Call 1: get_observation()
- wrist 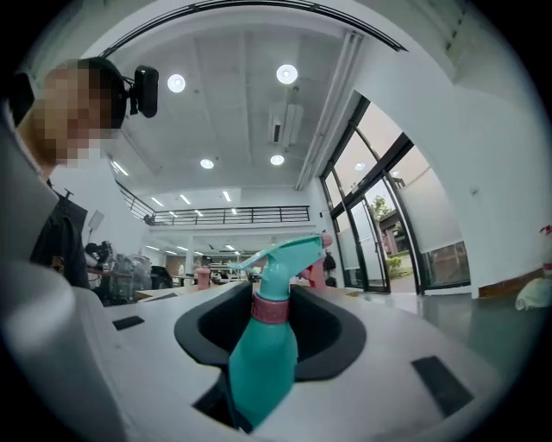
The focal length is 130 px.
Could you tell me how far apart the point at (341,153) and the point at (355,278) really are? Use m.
The point at (341,153) and the point at (355,278) sit about 3.70 metres from each other.
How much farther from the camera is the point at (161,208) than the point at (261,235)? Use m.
Seen from the camera, the point at (161,208) lies further off than the point at (261,235) by about 0.75 metres.
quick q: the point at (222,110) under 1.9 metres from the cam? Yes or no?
No
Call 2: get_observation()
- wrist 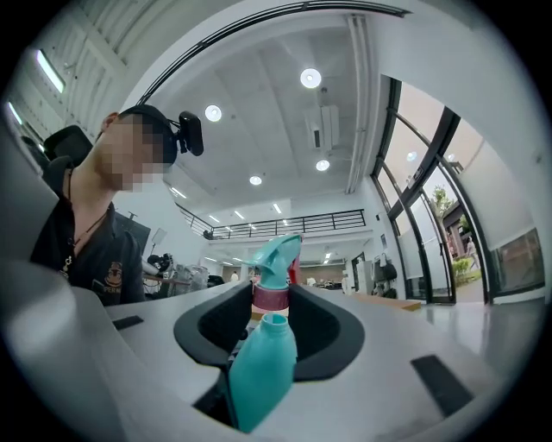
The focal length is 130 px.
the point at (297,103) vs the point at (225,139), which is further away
Of the point at (297,103) and the point at (225,139), the more distant from the viewpoint is the point at (225,139).
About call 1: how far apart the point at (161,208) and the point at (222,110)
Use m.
The direct distance between the point at (161,208) and the point at (222,110) works out to 5.74 metres.
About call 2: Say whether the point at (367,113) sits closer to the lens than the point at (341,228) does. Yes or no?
Yes
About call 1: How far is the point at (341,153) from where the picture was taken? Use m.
Looking through the camera, the point at (341,153) is about 3.50 metres away.
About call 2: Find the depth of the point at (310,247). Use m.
The distance between the lens and the point at (310,247) is 4.91 metres.
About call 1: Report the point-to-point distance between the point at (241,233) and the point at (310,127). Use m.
A string stretched from the point at (241,233) to the point at (310,127) would measure 4.41 metres.
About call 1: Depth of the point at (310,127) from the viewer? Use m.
The point at (310,127) is at a depth of 3.64 metres.
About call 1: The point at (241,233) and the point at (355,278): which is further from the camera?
For the point at (241,233) versus the point at (355,278), the deeper object is the point at (241,233).
